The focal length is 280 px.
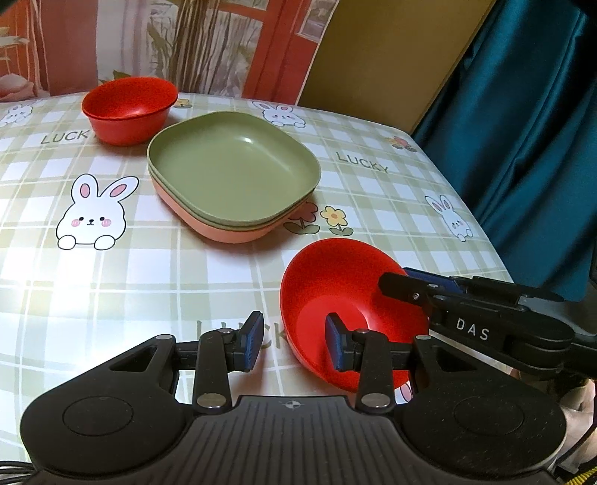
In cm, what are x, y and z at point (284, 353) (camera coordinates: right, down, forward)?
(-0.7, 7.0, 17.7)

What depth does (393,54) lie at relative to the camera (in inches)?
15.84

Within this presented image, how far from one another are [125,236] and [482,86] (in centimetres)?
64.5

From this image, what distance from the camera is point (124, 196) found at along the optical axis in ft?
0.685

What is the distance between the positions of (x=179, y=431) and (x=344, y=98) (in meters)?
0.554

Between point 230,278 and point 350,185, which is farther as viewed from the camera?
point 350,185

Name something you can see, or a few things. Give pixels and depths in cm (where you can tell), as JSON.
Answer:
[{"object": "teal curtain", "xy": [522, 131]}, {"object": "table", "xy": [112, 280], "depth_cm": 16.7}]

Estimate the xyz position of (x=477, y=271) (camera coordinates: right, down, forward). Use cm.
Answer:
(24.5, 3.2, 31.6)

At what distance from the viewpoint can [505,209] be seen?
1.458ft

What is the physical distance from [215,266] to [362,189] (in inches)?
8.18

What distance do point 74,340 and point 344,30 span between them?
530mm

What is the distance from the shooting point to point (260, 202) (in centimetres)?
23.9

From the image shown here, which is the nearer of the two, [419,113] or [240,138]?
[240,138]

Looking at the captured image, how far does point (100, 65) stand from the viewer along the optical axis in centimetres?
29.4

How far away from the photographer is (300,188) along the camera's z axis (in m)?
0.255

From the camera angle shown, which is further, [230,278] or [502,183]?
[502,183]

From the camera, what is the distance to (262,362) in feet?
0.555

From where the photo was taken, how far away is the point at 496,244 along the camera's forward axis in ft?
1.567
